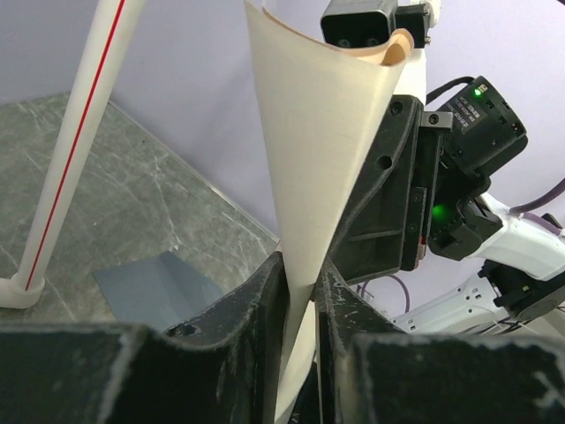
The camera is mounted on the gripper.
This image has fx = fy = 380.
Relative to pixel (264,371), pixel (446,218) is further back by 23.0 cm.
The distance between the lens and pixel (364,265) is 21.0 cm.
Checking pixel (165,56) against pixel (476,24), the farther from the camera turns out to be pixel (165,56).
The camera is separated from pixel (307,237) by 11.8 cm.
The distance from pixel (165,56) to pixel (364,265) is 77.4 cm.
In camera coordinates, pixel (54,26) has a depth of 68.1 cm.
